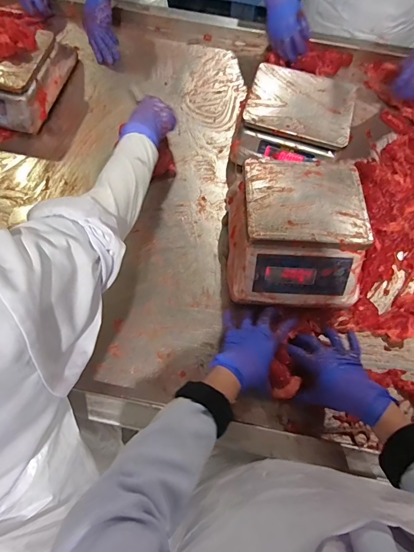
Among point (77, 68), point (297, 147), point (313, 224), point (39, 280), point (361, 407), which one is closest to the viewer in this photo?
point (39, 280)

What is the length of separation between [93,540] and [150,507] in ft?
0.250

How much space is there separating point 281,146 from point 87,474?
70.4 centimetres

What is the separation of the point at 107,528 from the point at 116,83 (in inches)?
36.57

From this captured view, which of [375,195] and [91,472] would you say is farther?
[375,195]

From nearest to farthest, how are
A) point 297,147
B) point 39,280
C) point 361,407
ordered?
point 39,280 < point 361,407 < point 297,147

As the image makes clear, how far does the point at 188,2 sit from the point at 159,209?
1836 millimetres

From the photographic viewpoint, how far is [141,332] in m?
0.658

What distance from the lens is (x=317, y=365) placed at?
1.866 ft

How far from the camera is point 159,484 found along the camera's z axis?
378 millimetres

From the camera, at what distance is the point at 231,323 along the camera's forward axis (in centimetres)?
61.8

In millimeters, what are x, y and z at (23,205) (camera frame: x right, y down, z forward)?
(-382, -147, 770)

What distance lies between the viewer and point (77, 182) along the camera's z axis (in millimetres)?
801

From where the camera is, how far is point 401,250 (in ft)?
2.519

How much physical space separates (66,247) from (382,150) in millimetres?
795

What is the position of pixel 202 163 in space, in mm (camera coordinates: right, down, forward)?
(-10, -257, 843)

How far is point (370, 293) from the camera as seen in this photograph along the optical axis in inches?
28.55

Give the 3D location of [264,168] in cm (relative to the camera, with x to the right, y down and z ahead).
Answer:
(10.2, -19.0, 65.2)

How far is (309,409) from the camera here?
62.4cm

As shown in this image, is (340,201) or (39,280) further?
(340,201)

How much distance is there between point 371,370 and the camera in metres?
0.647

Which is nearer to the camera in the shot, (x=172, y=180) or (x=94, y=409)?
(x=94, y=409)

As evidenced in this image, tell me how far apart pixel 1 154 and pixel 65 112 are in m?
0.182
